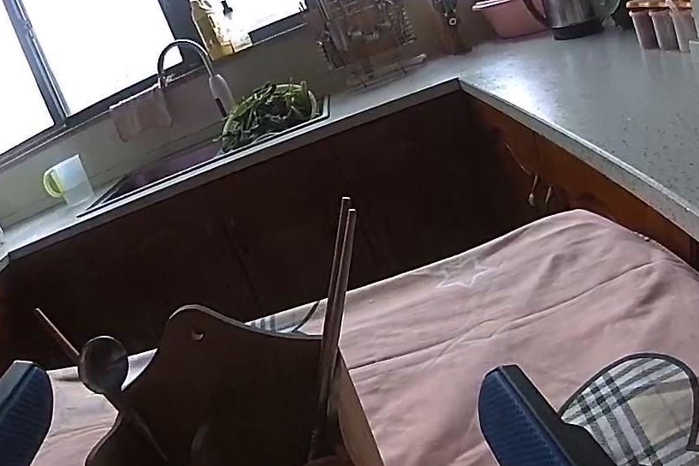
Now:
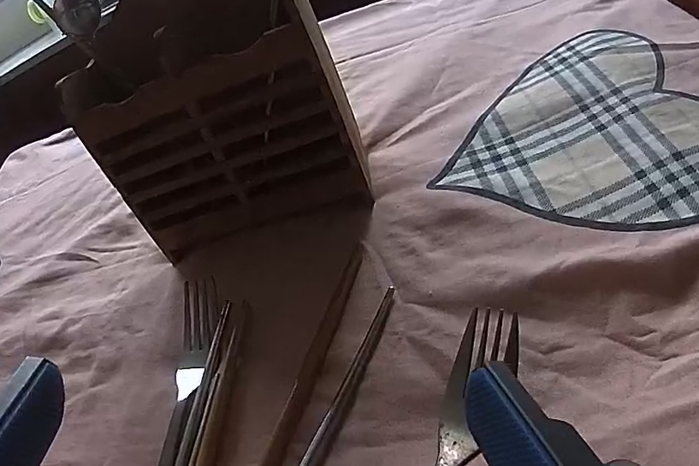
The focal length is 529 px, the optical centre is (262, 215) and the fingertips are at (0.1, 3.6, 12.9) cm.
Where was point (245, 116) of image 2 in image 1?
out of view
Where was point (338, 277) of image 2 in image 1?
out of view
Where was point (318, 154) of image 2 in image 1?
out of view
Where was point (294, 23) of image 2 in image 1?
[340, 458]
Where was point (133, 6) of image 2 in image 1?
[163, 371]
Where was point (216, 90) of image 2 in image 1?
out of view
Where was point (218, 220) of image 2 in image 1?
out of view
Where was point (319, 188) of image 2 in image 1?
out of view
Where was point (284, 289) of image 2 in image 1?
out of view
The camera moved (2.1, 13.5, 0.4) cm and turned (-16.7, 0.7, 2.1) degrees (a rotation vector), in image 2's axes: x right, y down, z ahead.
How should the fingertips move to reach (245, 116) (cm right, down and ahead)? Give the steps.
Same point in image 1: out of view, so can't triangulate
Depth ≈ 27.8 cm
Right of the camera = (x - centre x) * depth / focal length = (245 - 262) * 27.8 / 529 = -0.9 cm
Down from the camera = (y - centre y) * depth / focal length = (116 - 215) * 27.8 / 529 = -5.2 cm
Offset = (right, down, depth) - fingertips = (-0.9, -5.2, 27.8) - (0.1, 3.6, 12.9) = (-1.0, -8.8, 14.9) cm
Between the fingers? no
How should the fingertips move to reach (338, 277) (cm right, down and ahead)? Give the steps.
Same point in image 1: out of view, so can't triangulate
Depth ≈ 26.4 cm
Right of the camera = (x - centre x) * depth / focal length = (338 - 262) * 26.4 / 529 = 3.8 cm
Down from the camera = (y - centre y) * depth / focal length = (277 - 215) * 26.4 / 529 = 3.1 cm
Offset = (right, down, depth) - fingertips = (3.8, 3.1, 26.4) - (0.1, 3.6, 12.9) = (3.7, -0.5, 13.5) cm
Between the fingers? no
